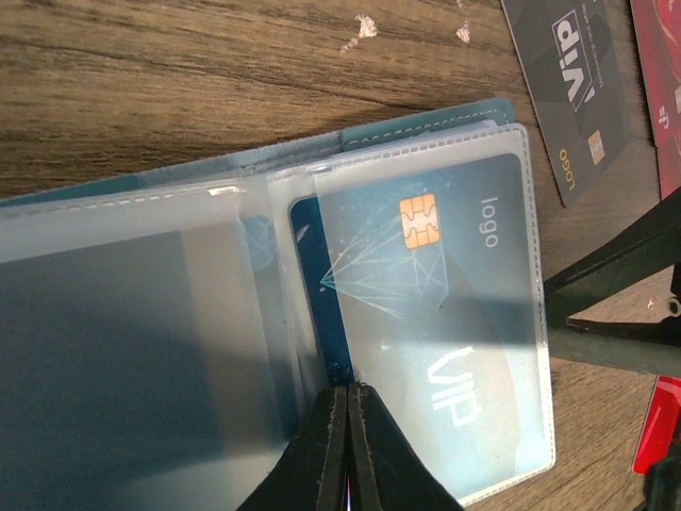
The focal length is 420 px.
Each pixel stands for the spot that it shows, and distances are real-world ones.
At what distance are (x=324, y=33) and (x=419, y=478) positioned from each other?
0.088 meters

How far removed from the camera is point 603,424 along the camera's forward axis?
0.178 m

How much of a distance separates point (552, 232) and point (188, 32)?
0.413ft

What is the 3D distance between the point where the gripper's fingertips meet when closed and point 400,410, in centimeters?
1.4

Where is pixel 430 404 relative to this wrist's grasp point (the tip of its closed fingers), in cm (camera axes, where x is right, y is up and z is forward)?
(2.0, -0.1, 0.6)

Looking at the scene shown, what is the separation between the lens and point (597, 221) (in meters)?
0.159

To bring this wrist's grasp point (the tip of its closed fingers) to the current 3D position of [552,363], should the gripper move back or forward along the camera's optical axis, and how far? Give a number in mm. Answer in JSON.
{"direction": "forward", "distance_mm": 57}

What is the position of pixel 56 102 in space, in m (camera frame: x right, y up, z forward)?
(-0.047, 0.025, 0.067)

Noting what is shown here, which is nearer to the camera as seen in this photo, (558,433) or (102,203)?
(102,203)

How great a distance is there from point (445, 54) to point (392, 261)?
0.198 feet

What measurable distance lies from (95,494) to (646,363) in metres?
0.142

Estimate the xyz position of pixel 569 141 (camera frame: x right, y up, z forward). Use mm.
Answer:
(78, 41, 144)

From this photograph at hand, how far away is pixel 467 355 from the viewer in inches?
4.00

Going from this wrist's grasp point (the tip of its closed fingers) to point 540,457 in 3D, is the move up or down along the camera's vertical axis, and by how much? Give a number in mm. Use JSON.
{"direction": "down", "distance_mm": 21}

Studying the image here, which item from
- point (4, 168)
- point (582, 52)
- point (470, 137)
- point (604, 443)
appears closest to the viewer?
point (4, 168)

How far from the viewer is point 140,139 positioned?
7.4 centimetres

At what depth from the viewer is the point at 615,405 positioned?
7.18 inches

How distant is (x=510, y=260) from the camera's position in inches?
3.91

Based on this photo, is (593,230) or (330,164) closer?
(330,164)

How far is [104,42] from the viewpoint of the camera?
0.228 feet

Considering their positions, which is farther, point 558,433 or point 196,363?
point 558,433

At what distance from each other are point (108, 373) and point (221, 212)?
0.033 m

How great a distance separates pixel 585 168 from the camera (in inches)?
5.95

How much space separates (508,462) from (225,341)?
0.277 ft

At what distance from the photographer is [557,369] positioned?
0.505 feet

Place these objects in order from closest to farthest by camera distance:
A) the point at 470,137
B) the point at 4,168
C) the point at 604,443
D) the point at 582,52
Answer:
the point at 4,168 → the point at 470,137 → the point at 582,52 → the point at 604,443

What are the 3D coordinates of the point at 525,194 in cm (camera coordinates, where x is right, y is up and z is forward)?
(4.2, 1.5, 9.7)
